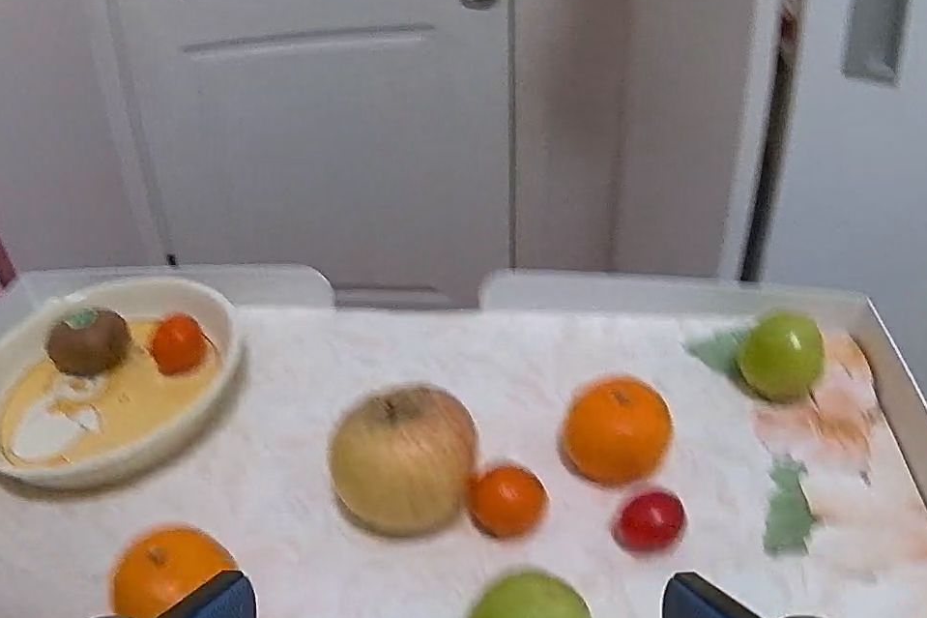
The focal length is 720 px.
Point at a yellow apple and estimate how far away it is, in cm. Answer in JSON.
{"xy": [403, 456], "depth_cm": 31.8}
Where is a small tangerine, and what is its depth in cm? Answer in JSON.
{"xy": [180, 341], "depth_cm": 43.1}
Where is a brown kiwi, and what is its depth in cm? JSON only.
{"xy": [86, 341], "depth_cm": 43.0}
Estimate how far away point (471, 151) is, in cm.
127.0
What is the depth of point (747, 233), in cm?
49.8
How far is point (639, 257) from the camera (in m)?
0.985
